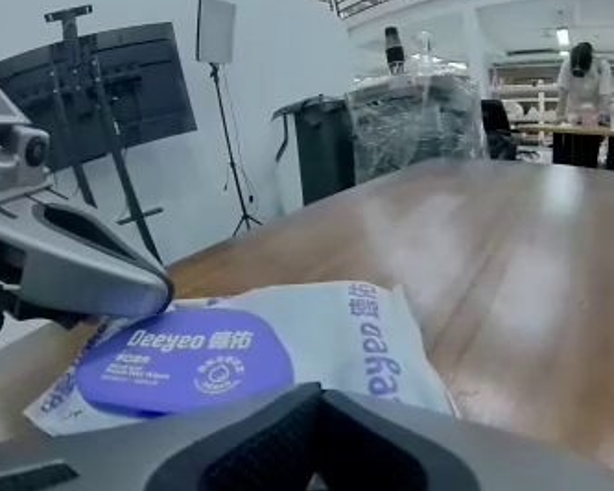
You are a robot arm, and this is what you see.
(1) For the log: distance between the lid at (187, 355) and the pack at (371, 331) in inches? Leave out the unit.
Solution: 3.6
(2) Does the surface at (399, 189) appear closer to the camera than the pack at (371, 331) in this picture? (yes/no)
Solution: No.
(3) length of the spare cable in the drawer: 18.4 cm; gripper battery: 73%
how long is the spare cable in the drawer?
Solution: the spare cable in the drawer is 18.4 cm long.
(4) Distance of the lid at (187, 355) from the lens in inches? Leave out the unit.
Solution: 5.1
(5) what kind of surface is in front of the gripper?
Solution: a brown wooden tabletop
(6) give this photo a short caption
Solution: robot gripper beside a pack of wipes
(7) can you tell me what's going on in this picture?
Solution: robot grippers are close to a white and purple pack of deeyeo wipes on a wooden table, with a monitor on a stand, a studio light, a bin and a person in the background.
